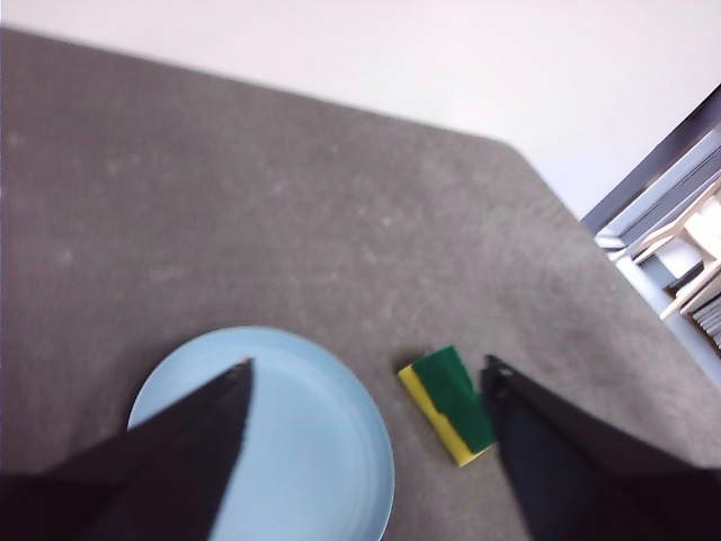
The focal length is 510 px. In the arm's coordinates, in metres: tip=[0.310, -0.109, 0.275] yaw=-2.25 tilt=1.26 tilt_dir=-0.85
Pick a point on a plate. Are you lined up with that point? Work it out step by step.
Plate: at (295, 441)
Spot straight below the gripper: below the image
Gap right in the image: about 0.070 m
Gap up in the image: about 0.135 m
Image right, in the arm's axes = (cos(yaw), sin(yaw)) = (cos(-2.25), sin(-2.25)) = (-0.628, -0.778)
Image up, in the arm's axes = (-sin(yaw), cos(yaw)) = (0.778, -0.628)
Move = gap right * image right + gap up * image up = 0.070 * (-0.628, -0.778) + 0.135 * (0.778, -0.628) = (0.061, -0.139) m
Target = tip + move = (0.310, -0.109) + (0.061, -0.139) = (0.371, -0.248) m
Length of the move = sqrt(0.061^2 + (-0.139)^2) = 0.152 m
Lined up (within 0.02 m)? 0.152 >= 0.02, so no
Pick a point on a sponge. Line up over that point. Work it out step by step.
Sponge: at (450, 404)
Spot straight below the gripper: below the image
Gap right in the image: about 0.213 m
Gap up in the image: about 0.204 m
Image right, in the arm's axes = (cos(yaw), sin(yaw)) = (cos(-2.25), sin(-2.25)) = (-0.628, -0.778)
Image up, in the arm's axes = (-sin(yaw), cos(yaw)) = (0.778, -0.628)
Move = gap right * image right + gap up * image up = 0.213 * (-0.628, -0.778) + 0.204 * (0.778, -0.628) = (0.025, -0.294) m
Target = tip + move = (0.310, -0.109) + (0.025, -0.294) = (0.335, -0.403) m
Length of the move = sqrt(0.025^2 + (-0.294)^2) = 0.295 m
Lined up before the move (within 0.02 m)? 0.295 >= 0.02, so no
